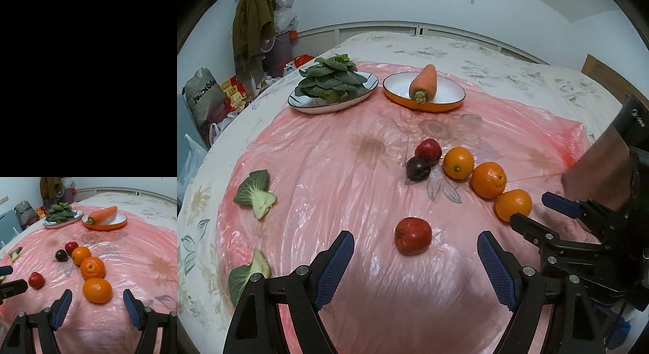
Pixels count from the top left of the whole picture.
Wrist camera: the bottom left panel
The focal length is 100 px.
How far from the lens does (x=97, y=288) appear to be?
128 millimetres

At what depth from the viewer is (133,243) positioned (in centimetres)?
21.7

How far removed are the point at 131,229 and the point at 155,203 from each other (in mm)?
762

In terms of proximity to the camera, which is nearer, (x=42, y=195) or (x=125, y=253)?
(x=125, y=253)

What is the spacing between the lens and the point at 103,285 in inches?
5.13

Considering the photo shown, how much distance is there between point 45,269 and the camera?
200 millimetres

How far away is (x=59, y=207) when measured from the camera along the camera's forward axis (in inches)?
12.07

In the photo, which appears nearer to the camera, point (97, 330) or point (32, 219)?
point (97, 330)

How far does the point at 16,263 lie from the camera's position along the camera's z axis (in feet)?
0.754

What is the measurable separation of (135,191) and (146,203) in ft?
3.411

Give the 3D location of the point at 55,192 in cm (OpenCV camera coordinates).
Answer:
(-62.8, -128.0, 125.2)

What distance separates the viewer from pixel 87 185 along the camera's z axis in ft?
4.690

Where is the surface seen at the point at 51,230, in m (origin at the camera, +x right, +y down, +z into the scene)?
(-0.143, -0.134, 0.330)

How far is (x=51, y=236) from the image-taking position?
0.284 m

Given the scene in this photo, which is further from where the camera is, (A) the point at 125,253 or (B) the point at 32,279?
(A) the point at 125,253

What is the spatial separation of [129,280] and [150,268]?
0.186 ft

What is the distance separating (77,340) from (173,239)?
35.4 cm
